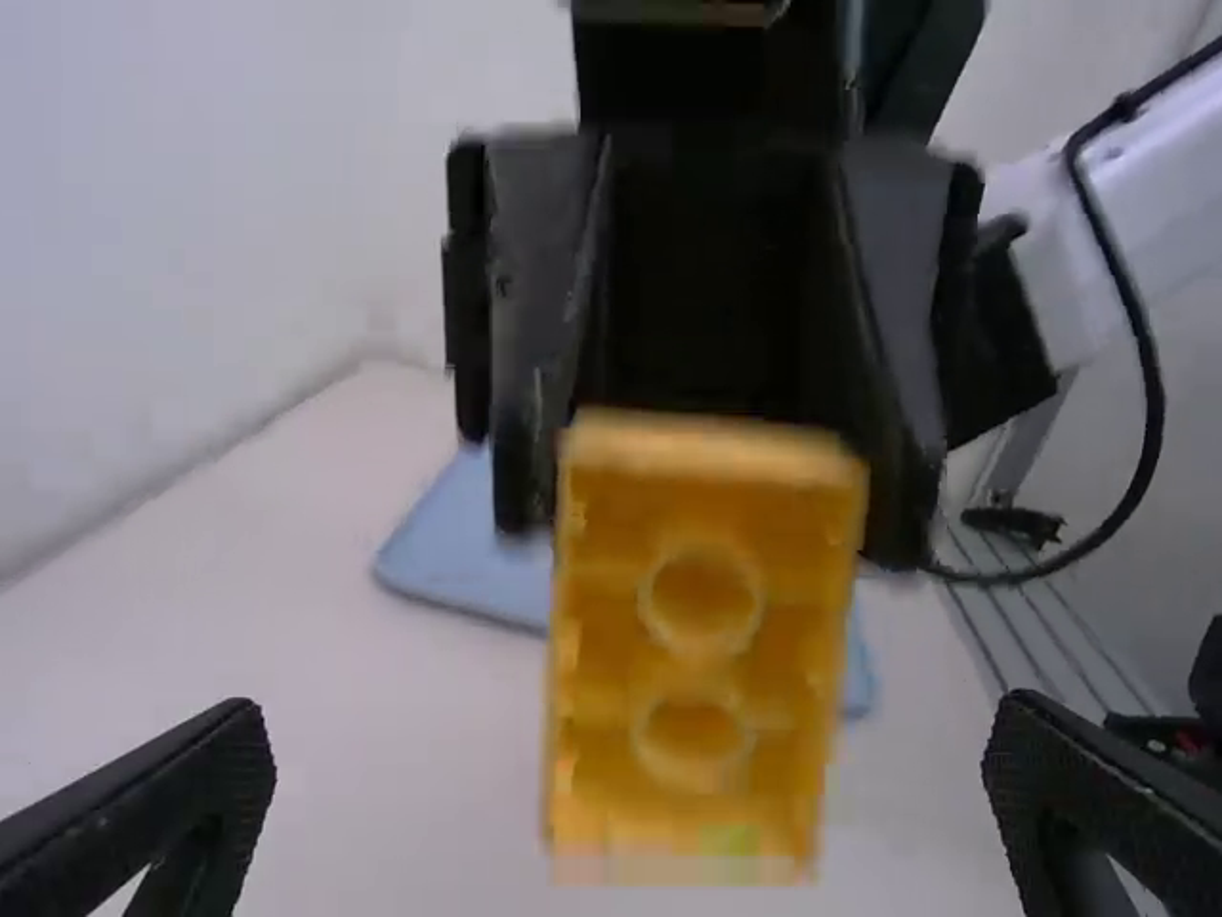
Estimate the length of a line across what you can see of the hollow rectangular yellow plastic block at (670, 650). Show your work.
Physical size ≈ 3.1 cm
Edge pixels: (551, 643), (842, 661)
Apparent size = √((842 - 551)² + (661 - 643)²) = 292 px
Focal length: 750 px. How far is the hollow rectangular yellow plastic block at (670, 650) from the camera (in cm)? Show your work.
Distance = focal length · physical size / apparent size = 750 · 3.1 / 292 = 8.0 cm
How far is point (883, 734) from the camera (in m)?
0.52
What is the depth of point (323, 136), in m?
0.71
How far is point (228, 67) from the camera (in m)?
0.56
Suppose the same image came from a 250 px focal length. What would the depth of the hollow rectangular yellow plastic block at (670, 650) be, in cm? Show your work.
Distance = focal length · physical size / apparent size = 250 · 3.1 / 292 = 2.7 cm
